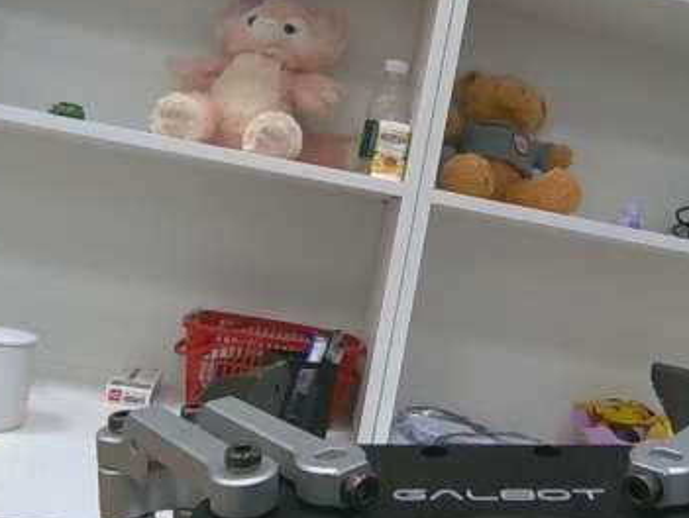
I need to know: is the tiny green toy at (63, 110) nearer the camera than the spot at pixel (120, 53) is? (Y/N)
Y
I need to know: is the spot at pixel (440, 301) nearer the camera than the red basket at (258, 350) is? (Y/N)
N
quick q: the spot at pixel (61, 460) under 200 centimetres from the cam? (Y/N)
Y
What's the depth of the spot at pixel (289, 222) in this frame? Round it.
The camera is 1.21 metres from the spot at pixel (289, 222).
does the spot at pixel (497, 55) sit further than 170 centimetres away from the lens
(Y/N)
N
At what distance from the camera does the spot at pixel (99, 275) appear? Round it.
Its depth is about 1.20 metres.
